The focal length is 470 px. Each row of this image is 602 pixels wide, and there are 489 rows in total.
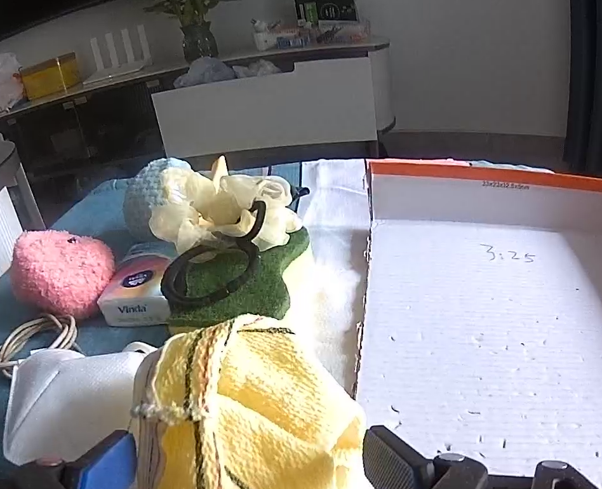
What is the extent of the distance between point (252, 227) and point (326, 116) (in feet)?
3.240

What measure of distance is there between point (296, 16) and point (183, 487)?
1.579 meters

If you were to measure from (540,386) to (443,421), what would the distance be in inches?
2.33

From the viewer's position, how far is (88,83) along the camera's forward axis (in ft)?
4.712

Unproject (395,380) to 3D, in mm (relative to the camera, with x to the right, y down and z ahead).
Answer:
(49, 67, 228)

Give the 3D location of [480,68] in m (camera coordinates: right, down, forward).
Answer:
(0.629, -0.631, 1.492)

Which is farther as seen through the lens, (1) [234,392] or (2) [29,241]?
(2) [29,241]

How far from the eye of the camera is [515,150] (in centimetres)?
157.4

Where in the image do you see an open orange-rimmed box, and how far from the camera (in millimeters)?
(494, 176), 325 millimeters

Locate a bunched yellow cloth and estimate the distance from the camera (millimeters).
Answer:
(246,437), 144 millimeters

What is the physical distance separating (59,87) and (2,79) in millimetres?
228

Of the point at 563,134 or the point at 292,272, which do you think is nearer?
the point at 292,272

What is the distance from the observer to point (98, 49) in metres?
1.532

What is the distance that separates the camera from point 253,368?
0.508ft

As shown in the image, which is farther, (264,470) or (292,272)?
(292,272)

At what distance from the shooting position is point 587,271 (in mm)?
290

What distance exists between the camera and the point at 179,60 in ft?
4.805

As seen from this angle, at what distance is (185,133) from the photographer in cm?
127.2

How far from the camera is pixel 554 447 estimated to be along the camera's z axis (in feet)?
0.589
